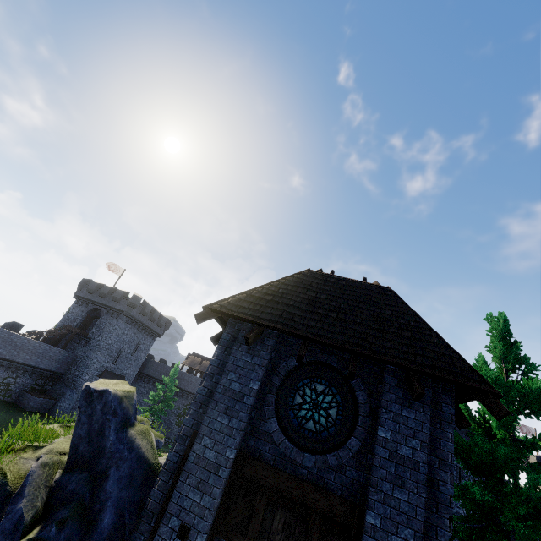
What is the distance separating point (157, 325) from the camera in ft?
150

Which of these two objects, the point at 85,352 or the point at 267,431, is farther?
the point at 85,352

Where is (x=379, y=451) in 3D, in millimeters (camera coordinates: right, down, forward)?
(2284, 3812, 5688)

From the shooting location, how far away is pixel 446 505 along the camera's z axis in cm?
527

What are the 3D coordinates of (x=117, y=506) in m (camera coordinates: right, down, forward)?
(-3.26, 5.02, 5.75)

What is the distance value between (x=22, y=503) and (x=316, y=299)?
7.96 m

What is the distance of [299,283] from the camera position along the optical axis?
9320 millimetres

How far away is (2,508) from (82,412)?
2.01 m

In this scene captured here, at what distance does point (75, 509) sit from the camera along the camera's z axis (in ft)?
17.6

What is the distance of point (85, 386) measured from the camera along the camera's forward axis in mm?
7391

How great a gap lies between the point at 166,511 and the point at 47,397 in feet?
124

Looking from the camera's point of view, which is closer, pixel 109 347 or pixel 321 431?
pixel 321 431

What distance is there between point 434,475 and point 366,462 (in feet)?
4.28

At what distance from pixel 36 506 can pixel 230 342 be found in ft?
16.3

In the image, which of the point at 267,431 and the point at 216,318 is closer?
the point at 267,431

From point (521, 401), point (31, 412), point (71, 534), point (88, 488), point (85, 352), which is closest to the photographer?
point (71, 534)

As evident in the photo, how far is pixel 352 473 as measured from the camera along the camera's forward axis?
19.0 feet

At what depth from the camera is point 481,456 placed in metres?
7.51

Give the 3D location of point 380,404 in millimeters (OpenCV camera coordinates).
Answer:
(2560, 3109, 6277)

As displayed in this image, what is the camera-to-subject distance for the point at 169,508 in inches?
222

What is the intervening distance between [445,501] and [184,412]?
47038 millimetres

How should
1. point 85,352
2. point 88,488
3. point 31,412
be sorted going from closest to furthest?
1. point 88,488
2. point 31,412
3. point 85,352

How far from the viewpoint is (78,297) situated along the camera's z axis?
137 ft
